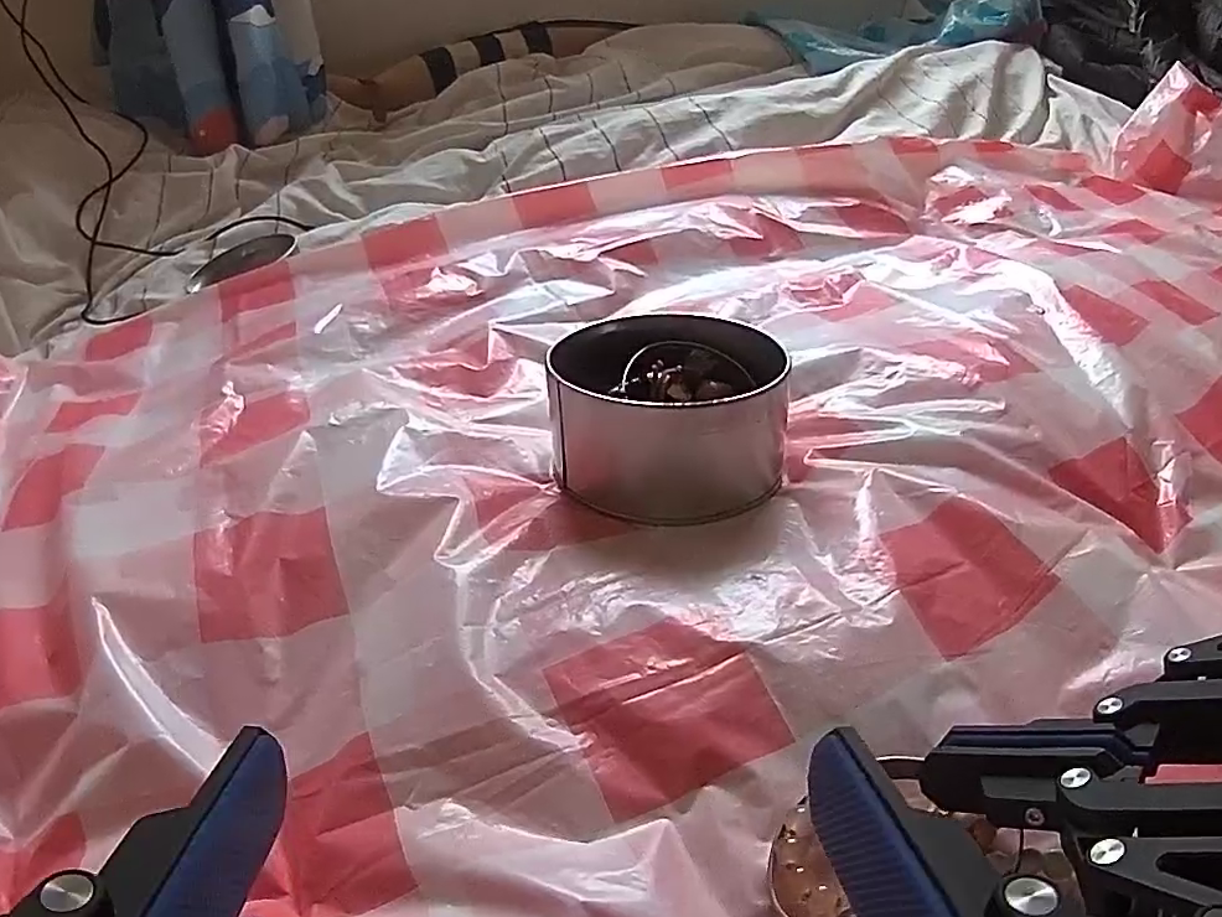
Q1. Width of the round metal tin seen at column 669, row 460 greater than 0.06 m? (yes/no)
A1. Yes

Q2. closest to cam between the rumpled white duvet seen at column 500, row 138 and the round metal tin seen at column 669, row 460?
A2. round metal tin

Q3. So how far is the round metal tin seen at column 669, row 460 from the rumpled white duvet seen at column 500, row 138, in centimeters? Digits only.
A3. 61.1

